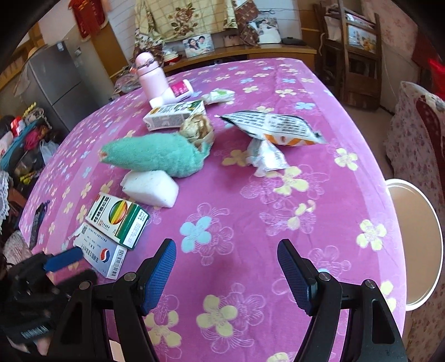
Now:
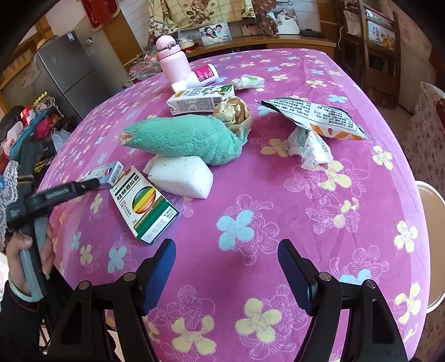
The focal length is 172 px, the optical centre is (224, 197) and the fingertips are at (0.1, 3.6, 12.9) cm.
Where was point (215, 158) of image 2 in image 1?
[178, 171]
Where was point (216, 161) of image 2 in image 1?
[180, 173]
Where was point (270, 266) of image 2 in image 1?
[226, 266]
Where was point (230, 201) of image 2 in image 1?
[192, 208]
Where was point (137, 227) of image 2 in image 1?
[118, 234]
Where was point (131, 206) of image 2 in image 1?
[108, 219]
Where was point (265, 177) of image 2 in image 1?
[224, 186]
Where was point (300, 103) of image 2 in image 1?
[256, 115]
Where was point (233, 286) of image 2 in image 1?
[194, 284]
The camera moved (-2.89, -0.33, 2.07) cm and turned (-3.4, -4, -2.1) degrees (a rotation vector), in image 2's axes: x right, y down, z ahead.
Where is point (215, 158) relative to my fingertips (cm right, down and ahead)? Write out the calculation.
In image 1: (178, 171)
Lens distortion: small
Corrected for the turn = (178, 171) rotated by (3.4, 4, 2.1) degrees = (191, 160)
Parallax in x = 191 - 215 = -24 px
Pixels from centre = 191 - 224 = -33 px
Depth = (focal length * move right - pixels from centre * move ahead) / parallax = (172 * (-2.89) - (-33) * 2.07) / (-24) = (-497.08 - (-68.31)) / (-24) = -428.77 / (-24) = 17.9 cm
Right of the camera ≈ -1.0 cm
Down from the camera ≈ -4.2 cm
From the fingertips = (right, down, depth) - fingertips = (-1.0, -4.2, 17.9) - (0.1, 3.6, 12.9) = (-1.1, -7.8, 5.0) cm
Would the fingertips close on that exact spot? no
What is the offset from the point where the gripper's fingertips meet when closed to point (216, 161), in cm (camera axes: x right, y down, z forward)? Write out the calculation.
In image 1: (180, 173)
Lens distortion: small
Corrected for the turn = (180, 173) rotated by (3.4, 4, 2.1) degrees = (193, 162)
Parallax in x = 193 - 216 = -23 px
Pixels from centre = 193 - 224 = -31 px
Depth = (focal length * move right - pixels from centre * move ahead) / parallax = (172 * (-2.89) - (-31) * 2.07) / (-23) = (-497.08 - (-64.17)) / (-23) = -432.91 / (-23) = 18.8 cm
Right of the camera ≈ -0.9 cm
Down from the camera ≈ -4.1 cm
From the fingertips = (right, down, depth) - fingertips = (-0.9, -4.1, 18.8) - (0.1, 3.6, 12.9) = (-1.0, -7.7, 5.9) cm
Would the fingertips close on that exact spot? no
